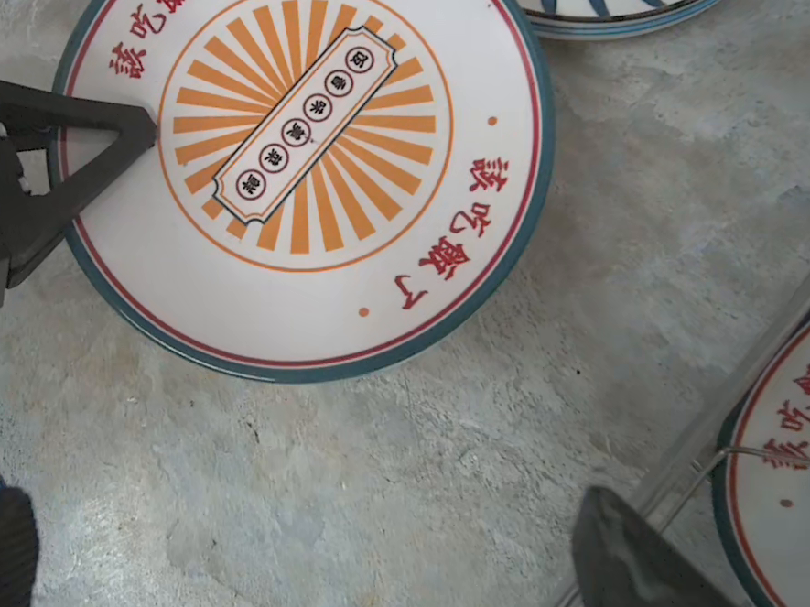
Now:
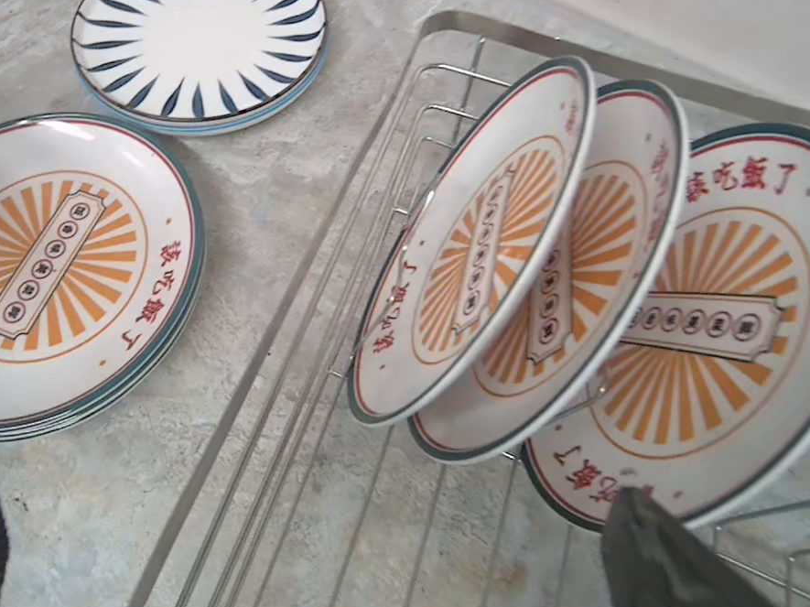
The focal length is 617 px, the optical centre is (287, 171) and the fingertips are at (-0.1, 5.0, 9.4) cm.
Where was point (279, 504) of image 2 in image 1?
[552, 575]
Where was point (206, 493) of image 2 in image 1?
[461, 516]
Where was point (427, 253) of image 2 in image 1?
out of view
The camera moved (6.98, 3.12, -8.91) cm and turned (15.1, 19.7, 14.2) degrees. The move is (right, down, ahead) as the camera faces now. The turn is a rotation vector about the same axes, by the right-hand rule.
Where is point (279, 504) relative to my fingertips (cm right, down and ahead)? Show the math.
Same point in image 1: (552, 575)
Lens distortion: small
Without the rotation = (552, 575) rotated by (-15.1, -19.7, -14.2) degrees = (473, 721)
Disparity in y = 721 − 504 = 217 px
Pixels from centre = 721 − 171 = 550 px
Depth = (focal length × move down − pixels from centre × move ahead) / disparity = (617 × 3.12 − 550 × (-8.91)) / 217 = (1925.04 − (-4900.5)) / 217 = 6825.54 / 217 = 31.5 cm
Right of the camera ≈ -0.4 cm
Down from the camera ≈ 15.8 cm
From the fingertips = (right, down, depth) − fingertips = (-0.4, 15.8, 31.5) − (-0.1, 5.0, 9.4) = (-0.3, 10.8, 22.1) cm
Between the fingers? no
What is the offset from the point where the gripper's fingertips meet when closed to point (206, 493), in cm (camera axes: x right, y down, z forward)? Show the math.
Same point in image 1: (461, 516)
Lens distortion: small
Without the rotation = (461, 516) rotated by (-15.1, -19.7, -14.2) degrees = (368, 699)
Disparity in y = 699 − 493 = 206 px
Pixels from centre = 699 − 171 = 528 px
Depth = (focal length × move down − pixels from centre × move ahead) / disparity = (617 × 3.12 − 528 × (-8.91)) / 206 = (1925.04 − (-4704.48)) / 206 = 6629.52 / 206 = 32.2 cm
Right of the camera ≈ -4.2 cm
Down from the camera ≈ 15.6 cm
From the fingertips = (right, down, depth) − fingertips = (-4.2, 15.6, 32.2) − (-0.1, 5.0, 9.4) = (-4.1, 10.6, 22.8) cm
Between the fingers? no
